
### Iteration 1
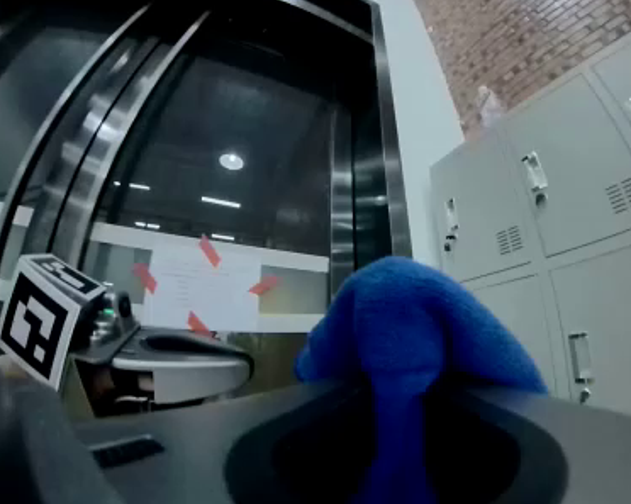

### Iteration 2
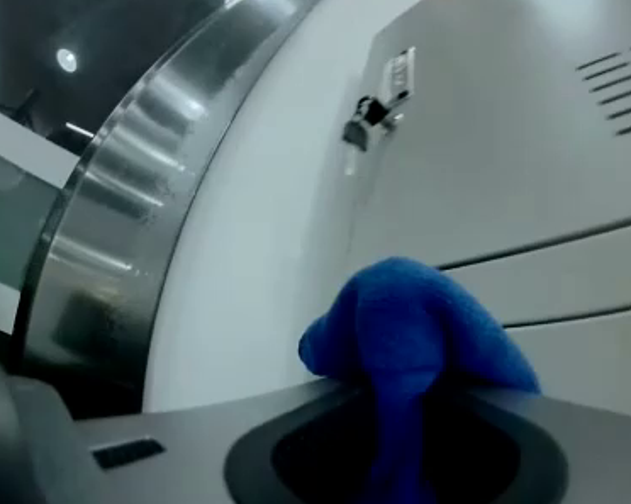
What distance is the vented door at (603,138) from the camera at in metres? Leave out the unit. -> 0.059
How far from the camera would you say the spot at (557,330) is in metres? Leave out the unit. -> 0.064
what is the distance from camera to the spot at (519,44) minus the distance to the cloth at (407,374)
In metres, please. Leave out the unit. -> 0.028
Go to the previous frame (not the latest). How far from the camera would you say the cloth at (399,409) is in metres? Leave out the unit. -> 0.081
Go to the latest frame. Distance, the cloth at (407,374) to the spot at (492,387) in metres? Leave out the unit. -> 0.031
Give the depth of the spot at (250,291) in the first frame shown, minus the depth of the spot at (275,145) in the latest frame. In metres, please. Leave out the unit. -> 0.483
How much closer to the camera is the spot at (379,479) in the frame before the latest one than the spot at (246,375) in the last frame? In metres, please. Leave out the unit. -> 0.119
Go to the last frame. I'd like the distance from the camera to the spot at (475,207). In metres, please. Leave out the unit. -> 0.110
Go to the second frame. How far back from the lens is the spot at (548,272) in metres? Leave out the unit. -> 0.072
